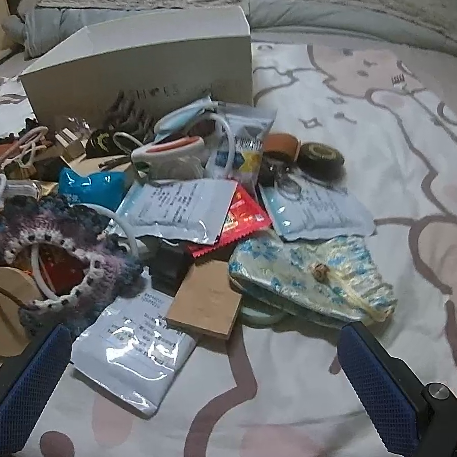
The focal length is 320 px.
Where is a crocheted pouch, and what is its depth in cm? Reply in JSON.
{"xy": [61, 240], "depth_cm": 20.7}
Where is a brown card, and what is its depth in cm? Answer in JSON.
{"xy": [206, 304], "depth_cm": 19.8}
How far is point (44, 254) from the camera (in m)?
0.207
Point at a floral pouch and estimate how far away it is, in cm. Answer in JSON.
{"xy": [311, 278], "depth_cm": 20.3}
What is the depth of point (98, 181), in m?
0.264
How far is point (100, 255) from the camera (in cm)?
20.8
